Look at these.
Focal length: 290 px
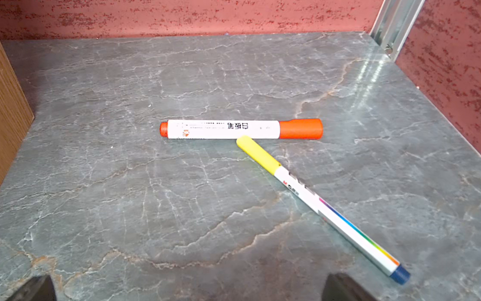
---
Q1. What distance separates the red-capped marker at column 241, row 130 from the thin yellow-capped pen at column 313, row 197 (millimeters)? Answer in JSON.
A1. {"result_mm": 77}

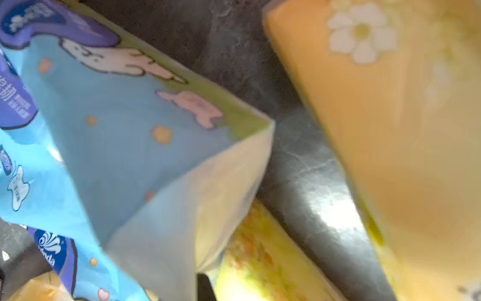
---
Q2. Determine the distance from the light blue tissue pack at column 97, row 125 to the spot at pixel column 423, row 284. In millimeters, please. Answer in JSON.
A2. {"result_mm": 104}

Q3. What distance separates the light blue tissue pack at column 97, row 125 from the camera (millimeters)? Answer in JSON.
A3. {"result_mm": 69}

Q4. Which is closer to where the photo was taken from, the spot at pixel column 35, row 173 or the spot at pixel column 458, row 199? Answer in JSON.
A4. {"result": "spot at pixel column 458, row 199"}

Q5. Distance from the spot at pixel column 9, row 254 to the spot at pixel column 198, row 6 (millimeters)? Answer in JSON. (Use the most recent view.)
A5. {"result_mm": 237}

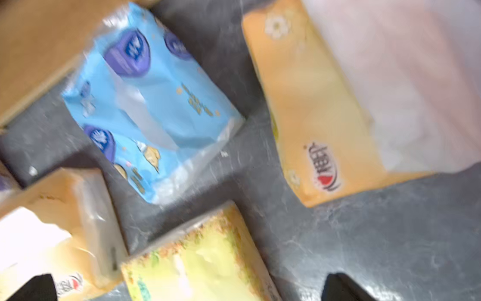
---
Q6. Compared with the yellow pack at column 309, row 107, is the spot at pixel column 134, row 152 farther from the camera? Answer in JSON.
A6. {"result": true}

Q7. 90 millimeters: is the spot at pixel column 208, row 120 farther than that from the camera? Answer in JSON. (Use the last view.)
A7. {"result": true}

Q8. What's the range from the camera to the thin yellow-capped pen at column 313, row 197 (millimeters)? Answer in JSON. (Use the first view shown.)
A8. {"result_mm": 231}

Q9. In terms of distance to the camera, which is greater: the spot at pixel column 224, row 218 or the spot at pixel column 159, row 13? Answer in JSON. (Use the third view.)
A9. {"result": "spot at pixel column 159, row 13"}

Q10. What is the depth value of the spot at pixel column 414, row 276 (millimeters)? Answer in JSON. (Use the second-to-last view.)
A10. {"result_mm": 102}

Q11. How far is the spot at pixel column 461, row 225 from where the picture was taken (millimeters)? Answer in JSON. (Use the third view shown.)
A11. {"result_mm": 219}

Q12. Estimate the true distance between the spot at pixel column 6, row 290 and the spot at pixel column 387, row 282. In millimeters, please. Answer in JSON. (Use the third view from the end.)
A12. {"result_mm": 240}

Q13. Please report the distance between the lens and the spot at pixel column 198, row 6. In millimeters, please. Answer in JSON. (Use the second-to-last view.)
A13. {"result_mm": 138}

